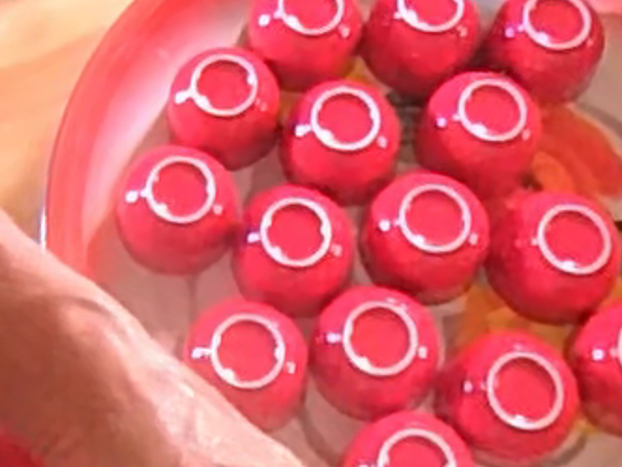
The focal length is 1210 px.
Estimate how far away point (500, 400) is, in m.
0.485
